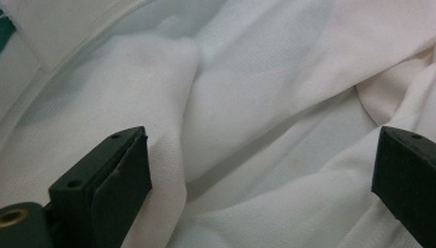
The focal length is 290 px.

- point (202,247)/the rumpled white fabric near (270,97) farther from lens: The rumpled white fabric near (270,97)
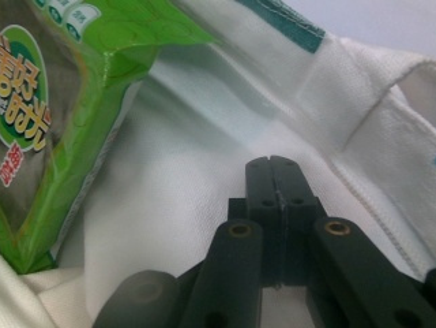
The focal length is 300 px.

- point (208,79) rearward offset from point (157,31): 4 centimetres
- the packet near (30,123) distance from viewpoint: 13 centimetres
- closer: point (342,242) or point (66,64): Point (342,242)
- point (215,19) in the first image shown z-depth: 18 centimetres
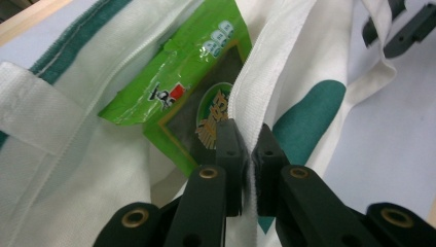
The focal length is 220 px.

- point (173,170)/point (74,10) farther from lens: Point (74,10)
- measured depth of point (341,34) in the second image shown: 18 centimetres
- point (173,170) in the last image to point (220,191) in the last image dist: 16 centimetres
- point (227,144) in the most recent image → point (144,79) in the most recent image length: 11 centimetres
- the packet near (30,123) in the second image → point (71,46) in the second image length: 4 centimetres
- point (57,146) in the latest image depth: 14 centimetres
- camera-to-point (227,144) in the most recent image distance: 9 centimetres
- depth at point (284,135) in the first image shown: 18 centimetres
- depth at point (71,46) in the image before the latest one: 10 centimetres
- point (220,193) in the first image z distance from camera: 16 centimetres
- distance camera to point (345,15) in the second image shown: 19 centimetres
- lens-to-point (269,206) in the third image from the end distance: 12 centimetres
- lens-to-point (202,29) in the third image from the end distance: 18 centimetres
